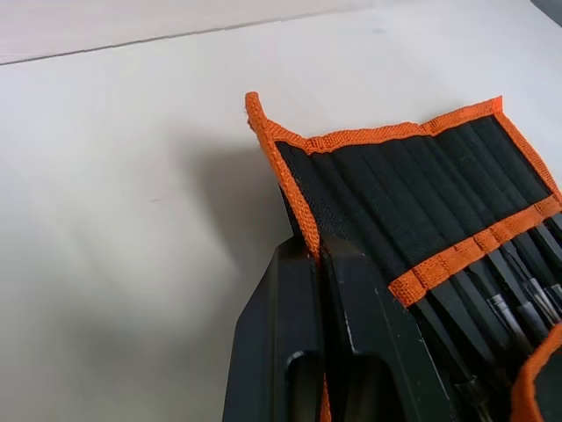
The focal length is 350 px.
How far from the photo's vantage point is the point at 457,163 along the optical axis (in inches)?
6.35

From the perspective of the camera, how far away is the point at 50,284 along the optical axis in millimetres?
81

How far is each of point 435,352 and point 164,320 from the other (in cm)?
8.2

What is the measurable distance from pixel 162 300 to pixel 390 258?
7.1cm

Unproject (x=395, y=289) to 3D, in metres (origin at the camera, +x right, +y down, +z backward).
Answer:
(0.036, 0.025, -0.108)

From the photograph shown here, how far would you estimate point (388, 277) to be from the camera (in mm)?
109

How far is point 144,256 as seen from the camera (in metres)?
0.092

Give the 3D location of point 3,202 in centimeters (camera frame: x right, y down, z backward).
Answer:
(-7.0, -0.2, -8.6)

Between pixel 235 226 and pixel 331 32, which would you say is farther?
pixel 331 32

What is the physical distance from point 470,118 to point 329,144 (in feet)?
0.335

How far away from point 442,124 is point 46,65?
0.551 ft

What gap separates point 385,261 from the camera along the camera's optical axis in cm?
11.1

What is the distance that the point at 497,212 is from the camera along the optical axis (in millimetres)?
151

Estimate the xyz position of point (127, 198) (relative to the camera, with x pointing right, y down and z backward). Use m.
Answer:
(-0.044, -0.003, -0.098)

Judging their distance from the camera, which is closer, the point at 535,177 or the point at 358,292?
the point at 358,292

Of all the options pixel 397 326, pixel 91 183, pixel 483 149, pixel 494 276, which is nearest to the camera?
pixel 397 326

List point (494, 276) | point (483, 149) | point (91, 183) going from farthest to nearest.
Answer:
1. point (483, 149)
2. point (494, 276)
3. point (91, 183)

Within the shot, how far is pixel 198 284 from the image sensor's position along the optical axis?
93mm

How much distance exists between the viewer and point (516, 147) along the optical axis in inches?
7.26

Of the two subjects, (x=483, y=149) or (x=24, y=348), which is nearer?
(x=24, y=348)

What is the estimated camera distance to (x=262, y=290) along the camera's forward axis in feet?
0.221

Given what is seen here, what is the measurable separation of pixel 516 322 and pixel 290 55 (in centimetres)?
14.3
